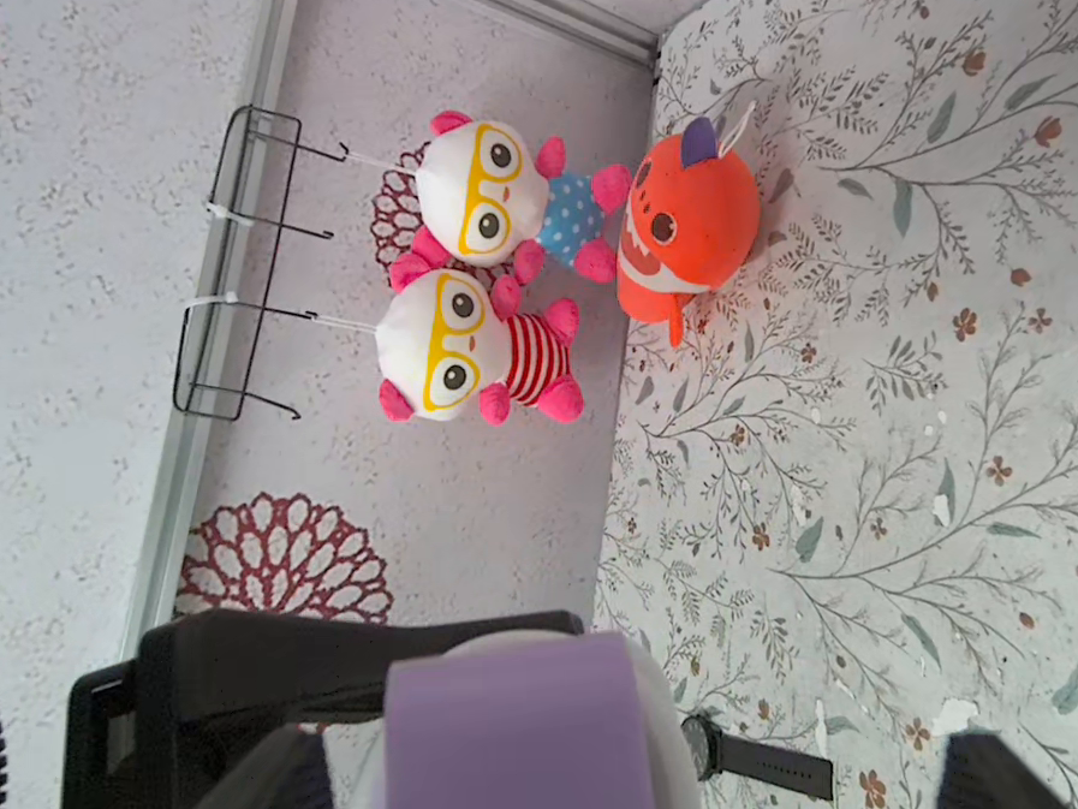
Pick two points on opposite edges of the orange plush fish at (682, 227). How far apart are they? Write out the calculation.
True span ≈ 9.7 cm
Edge pixels: (632, 189), (737, 269)
Apparent span = sqrt((737 - 632)^2 + (269 - 189)^2) = 132 px
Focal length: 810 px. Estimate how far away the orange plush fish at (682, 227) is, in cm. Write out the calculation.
Depth = focal length * true span / apparent span = 810 * 9.7 / 132 = 59.5 cm
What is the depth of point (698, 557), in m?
0.632
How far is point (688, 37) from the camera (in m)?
0.797
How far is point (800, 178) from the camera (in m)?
0.610
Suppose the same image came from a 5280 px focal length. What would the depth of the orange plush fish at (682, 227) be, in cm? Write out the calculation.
Depth = focal length * true span / apparent span = 5280 * 9.7 / 132 = 388.0 cm
